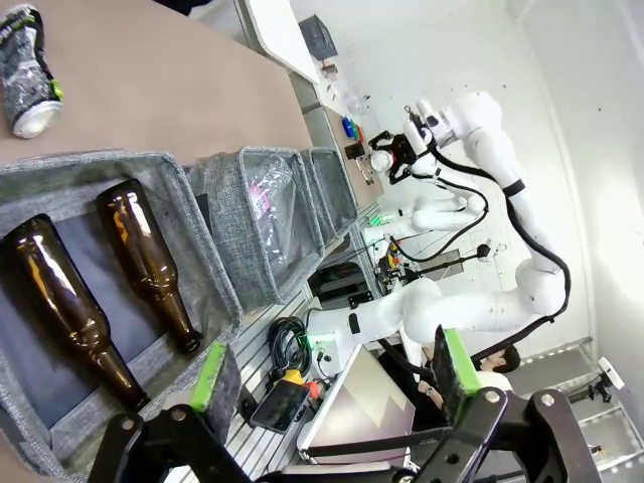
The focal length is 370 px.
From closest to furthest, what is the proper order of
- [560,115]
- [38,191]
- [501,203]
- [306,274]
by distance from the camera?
[38,191] < [306,274] < [560,115] < [501,203]

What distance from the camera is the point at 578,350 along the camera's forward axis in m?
3.50

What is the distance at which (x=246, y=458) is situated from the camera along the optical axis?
63.3 cm

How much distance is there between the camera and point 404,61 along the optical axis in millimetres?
3142

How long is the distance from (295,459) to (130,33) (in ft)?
3.03

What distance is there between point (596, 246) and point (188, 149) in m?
3.74

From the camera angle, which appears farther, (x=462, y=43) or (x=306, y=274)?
(x=462, y=43)

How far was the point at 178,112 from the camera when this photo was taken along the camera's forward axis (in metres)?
0.52

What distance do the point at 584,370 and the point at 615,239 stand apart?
1635 mm

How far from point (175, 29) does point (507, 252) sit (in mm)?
3673

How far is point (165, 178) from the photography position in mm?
381

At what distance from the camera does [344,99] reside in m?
2.38

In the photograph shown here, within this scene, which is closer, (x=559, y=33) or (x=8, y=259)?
(x=8, y=259)

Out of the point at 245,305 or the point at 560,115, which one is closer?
the point at 245,305

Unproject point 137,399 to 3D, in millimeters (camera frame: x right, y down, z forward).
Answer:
(-173, 143, 290)

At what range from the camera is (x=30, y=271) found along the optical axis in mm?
216

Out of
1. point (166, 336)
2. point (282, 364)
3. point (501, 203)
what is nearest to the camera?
point (166, 336)

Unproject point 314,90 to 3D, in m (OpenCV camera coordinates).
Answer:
(-0.043, -0.813, 1.772)

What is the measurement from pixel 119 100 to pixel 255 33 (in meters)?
0.78

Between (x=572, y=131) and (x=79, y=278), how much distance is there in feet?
11.66

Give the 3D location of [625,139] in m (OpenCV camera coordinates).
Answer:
(2.084, -0.742, 1.809)

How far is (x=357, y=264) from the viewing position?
7.524ft

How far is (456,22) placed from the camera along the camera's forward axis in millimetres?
2880
